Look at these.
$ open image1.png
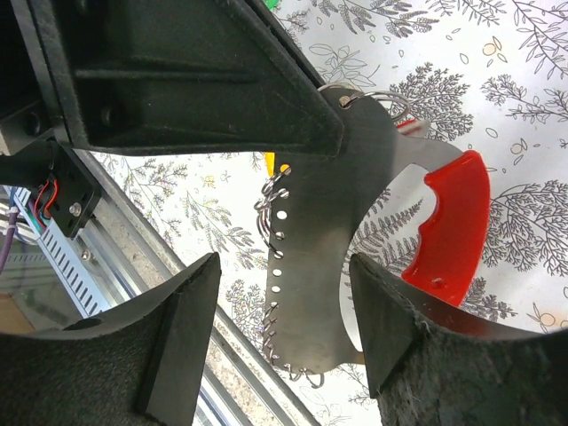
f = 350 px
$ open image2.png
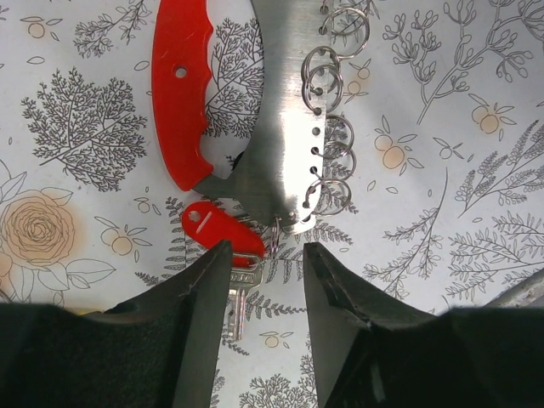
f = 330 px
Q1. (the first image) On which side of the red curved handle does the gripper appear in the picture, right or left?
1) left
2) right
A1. 1) left

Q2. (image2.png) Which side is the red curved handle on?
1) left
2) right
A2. 1) left

